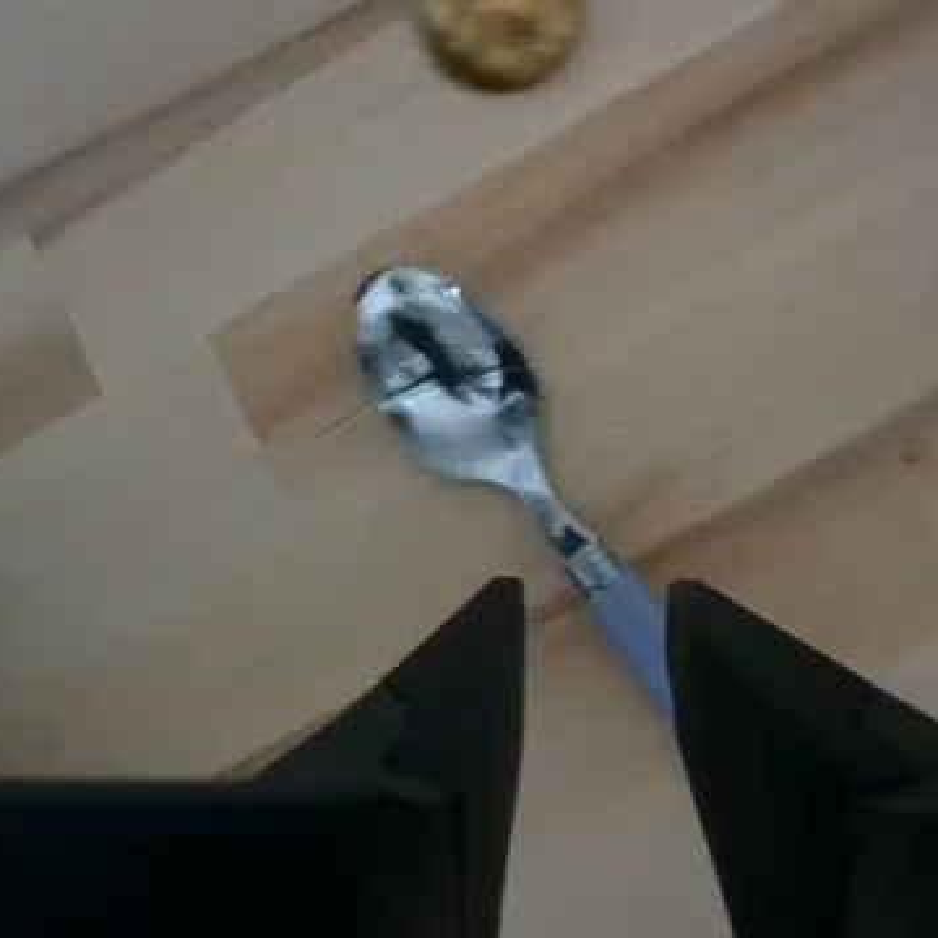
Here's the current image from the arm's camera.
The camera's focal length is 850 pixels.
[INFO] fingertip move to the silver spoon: Left: 2.7cm, then up: 1.2cm, then forward: 8.4cm
